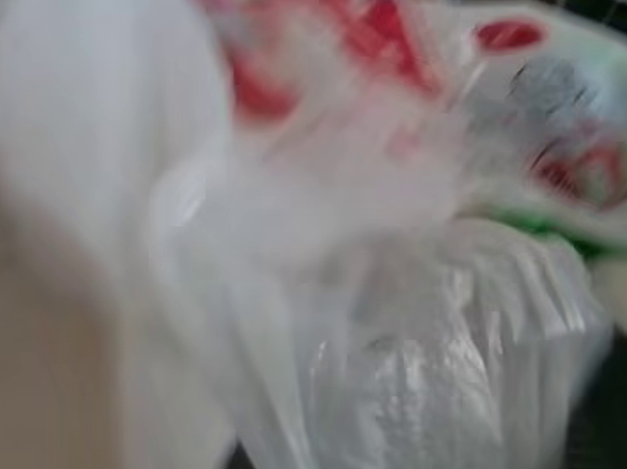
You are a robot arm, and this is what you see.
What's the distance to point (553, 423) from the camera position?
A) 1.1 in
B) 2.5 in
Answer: B
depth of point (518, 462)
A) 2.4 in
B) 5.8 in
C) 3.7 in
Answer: A
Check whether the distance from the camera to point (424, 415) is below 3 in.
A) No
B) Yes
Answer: B
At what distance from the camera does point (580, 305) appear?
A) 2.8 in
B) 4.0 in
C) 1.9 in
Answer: A
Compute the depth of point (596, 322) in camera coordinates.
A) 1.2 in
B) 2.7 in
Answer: B
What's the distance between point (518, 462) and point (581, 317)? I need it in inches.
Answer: 0.7 in
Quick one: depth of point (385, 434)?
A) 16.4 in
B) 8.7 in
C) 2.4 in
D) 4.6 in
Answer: C
